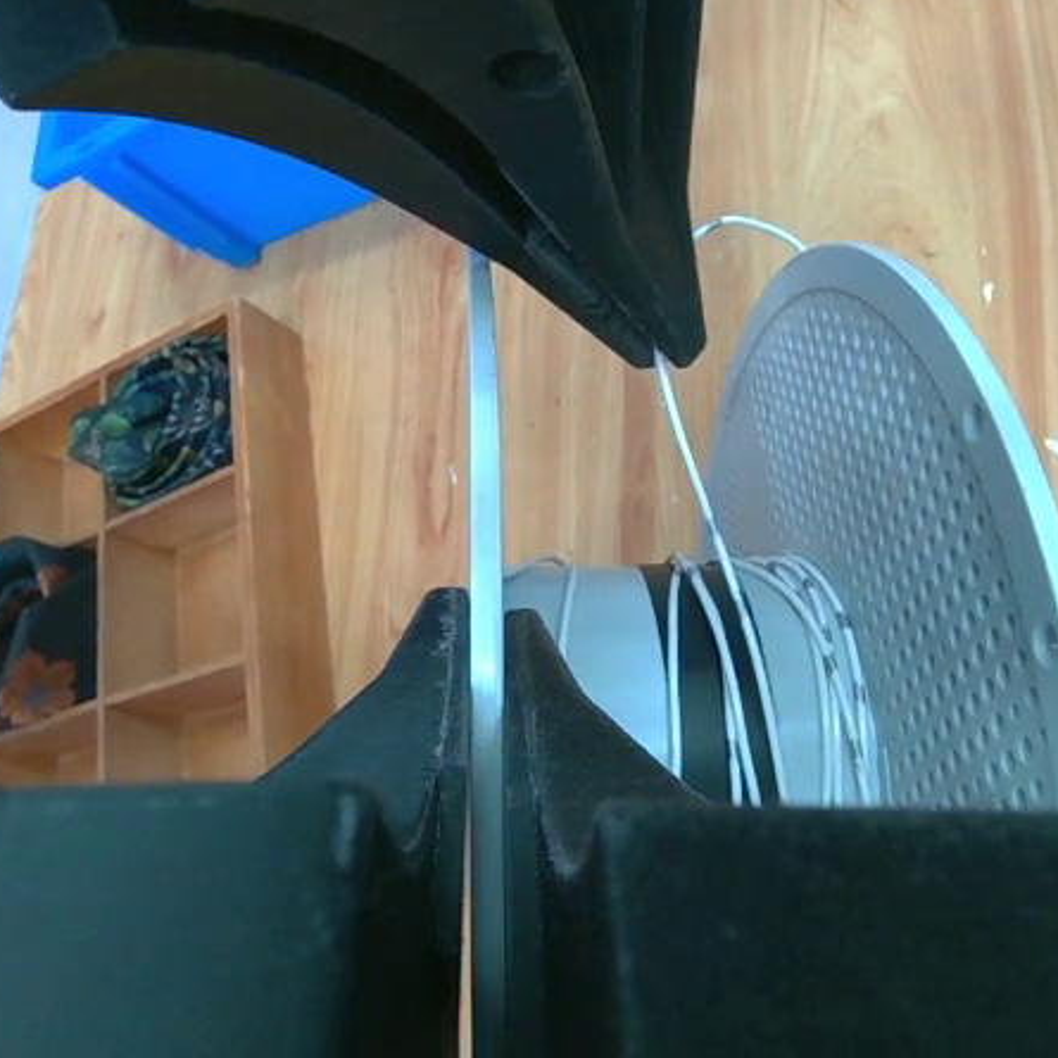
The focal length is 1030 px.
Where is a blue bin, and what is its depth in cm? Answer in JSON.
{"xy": [229, 196], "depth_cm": 50.8}
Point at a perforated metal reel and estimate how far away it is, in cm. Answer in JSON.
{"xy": [873, 462], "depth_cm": 16.2}
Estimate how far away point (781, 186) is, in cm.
40.6
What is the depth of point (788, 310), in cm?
20.4
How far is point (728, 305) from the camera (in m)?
0.402
